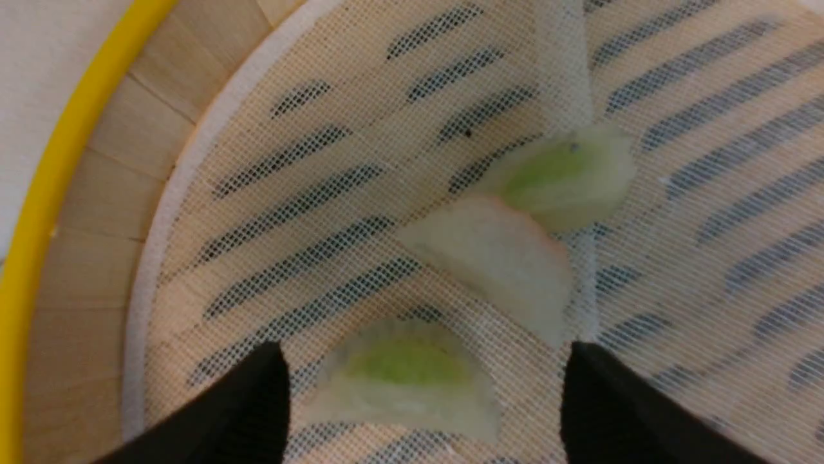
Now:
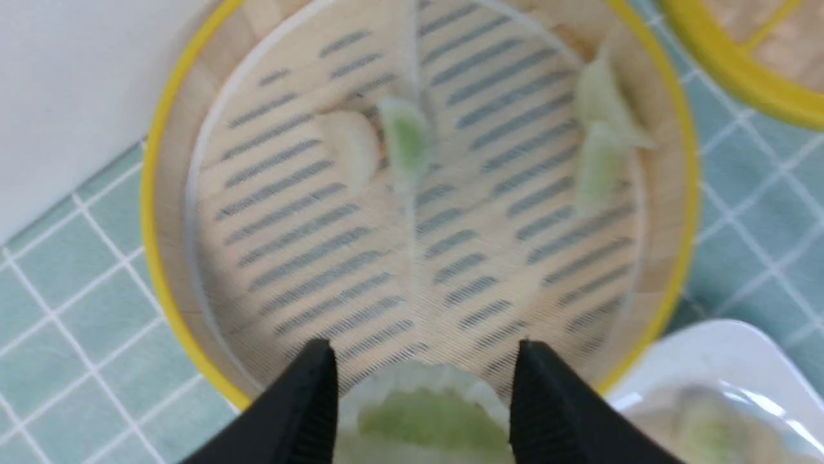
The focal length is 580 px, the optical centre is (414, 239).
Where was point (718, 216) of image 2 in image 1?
out of view
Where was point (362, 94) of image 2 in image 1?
[469, 129]
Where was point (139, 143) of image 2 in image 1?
hidden
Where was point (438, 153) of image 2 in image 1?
[626, 245]
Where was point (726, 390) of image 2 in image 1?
out of view
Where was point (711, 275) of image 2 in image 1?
out of view
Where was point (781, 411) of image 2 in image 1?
out of view
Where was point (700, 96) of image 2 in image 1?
out of view
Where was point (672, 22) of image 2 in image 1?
out of view
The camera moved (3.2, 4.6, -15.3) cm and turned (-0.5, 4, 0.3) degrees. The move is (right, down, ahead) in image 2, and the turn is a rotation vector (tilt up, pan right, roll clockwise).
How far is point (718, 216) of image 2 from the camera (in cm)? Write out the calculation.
Match in image 1: out of view, so can't triangulate
Depth by eye: about 34.1 cm
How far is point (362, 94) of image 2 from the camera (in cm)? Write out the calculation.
Match in image 1: (469, 129)
Lens distortion: small
Without the rotation = (469, 129) rotated by (0.5, -4, -0.3) degrees = (428, 124)
Disparity in x = 428 - 362 = 66 px
Pixels from centre = 428 - 414 = 14 px
Depth = (focal length * move right - pixels from centre * move ahead) / disparity = (580 * 3.2 - 14 * (-15.3)) / 66 = (1856 - (-214.2)) / 66 = 2070.2 / 66 = 31.4 cm
